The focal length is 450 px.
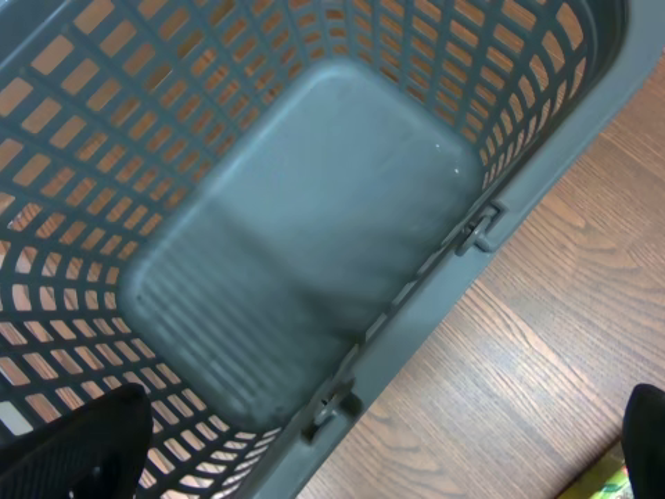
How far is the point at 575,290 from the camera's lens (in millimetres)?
434

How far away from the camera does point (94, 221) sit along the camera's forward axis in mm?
416

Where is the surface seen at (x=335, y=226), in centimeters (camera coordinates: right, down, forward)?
(0.5, -2.4, 46.9)

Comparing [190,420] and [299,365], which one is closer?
[190,420]

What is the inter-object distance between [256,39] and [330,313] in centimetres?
26.3

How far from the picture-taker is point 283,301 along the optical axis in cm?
46.5

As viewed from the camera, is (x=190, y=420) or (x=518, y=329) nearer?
(x=190, y=420)

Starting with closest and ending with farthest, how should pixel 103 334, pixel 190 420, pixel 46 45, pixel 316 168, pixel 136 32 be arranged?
pixel 46 45
pixel 136 32
pixel 190 420
pixel 103 334
pixel 316 168

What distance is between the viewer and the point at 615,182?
447 millimetres

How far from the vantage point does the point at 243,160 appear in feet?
1.616

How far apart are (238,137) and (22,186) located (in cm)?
20.1

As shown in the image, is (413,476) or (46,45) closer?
(46,45)

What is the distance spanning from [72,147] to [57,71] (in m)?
0.064

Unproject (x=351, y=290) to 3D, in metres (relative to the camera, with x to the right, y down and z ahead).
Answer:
(0.020, 0.041, 0.457)

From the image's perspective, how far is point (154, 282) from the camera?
48.8 cm

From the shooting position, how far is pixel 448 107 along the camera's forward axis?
17.05 inches

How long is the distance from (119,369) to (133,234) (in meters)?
0.135

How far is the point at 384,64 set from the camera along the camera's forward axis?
45.3cm

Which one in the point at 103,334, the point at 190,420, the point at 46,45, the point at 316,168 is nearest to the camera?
the point at 46,45

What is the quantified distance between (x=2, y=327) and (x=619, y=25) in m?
0.435

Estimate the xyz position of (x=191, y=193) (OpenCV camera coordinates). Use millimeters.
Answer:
(-144, -58, 484)

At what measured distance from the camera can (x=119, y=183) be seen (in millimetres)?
407

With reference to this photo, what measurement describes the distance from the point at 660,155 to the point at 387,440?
1.355 feet
